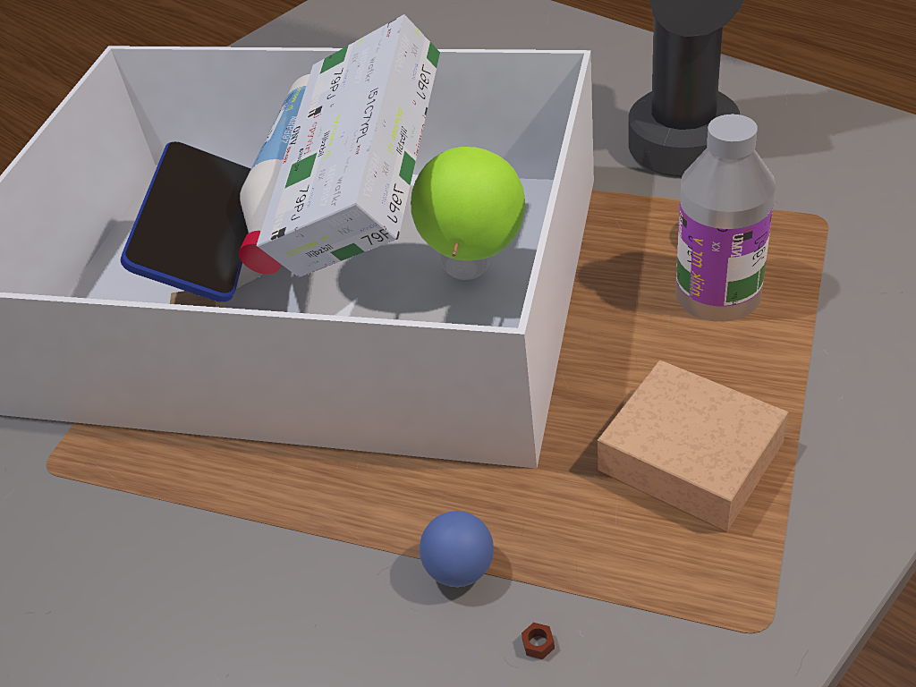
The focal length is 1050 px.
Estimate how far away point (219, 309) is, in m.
0.619
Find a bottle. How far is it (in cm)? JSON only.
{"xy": [725, 224], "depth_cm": 67.2}
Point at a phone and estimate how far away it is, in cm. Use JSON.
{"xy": [190, 224], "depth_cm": 73.7}
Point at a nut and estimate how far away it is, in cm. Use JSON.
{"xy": [534, 632], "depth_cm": 57.7}
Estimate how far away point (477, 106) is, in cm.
83.0
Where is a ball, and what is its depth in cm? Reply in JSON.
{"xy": [456, 548], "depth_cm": 57.9}
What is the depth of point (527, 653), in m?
0.571
